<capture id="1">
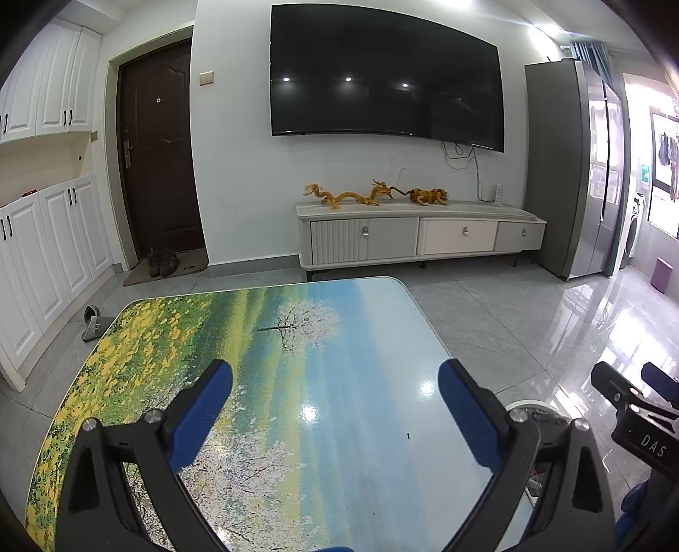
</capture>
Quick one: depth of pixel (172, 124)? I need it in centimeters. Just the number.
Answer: 151.5
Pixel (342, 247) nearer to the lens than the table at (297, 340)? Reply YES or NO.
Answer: NO
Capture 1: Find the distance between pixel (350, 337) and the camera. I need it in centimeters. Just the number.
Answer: 35.7
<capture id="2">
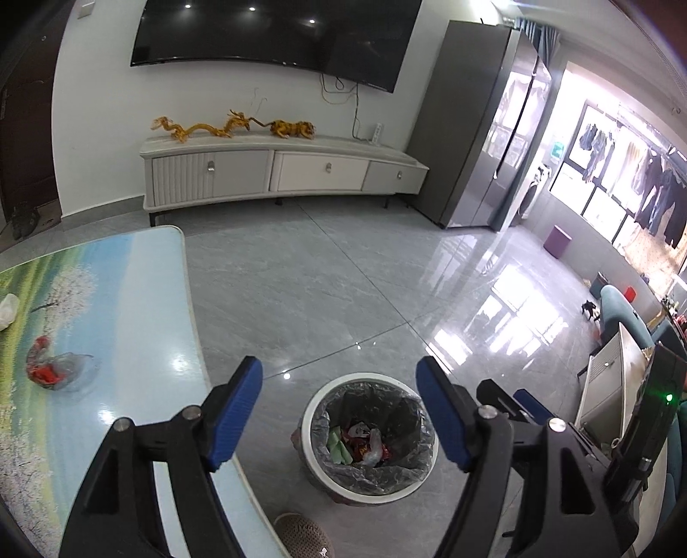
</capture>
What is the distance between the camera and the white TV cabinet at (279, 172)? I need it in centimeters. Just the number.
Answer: 121.9
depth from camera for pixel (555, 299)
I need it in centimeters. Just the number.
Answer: 167.8
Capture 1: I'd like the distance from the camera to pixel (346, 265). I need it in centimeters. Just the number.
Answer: 137.5
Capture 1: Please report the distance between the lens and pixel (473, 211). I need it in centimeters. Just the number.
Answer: 140.3
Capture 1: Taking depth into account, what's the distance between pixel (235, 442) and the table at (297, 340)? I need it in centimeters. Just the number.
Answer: 16.9
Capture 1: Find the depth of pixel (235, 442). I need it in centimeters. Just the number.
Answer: 21.3
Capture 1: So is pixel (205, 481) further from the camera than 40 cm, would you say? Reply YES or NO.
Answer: NO
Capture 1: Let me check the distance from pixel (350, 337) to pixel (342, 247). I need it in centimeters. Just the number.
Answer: 99.7
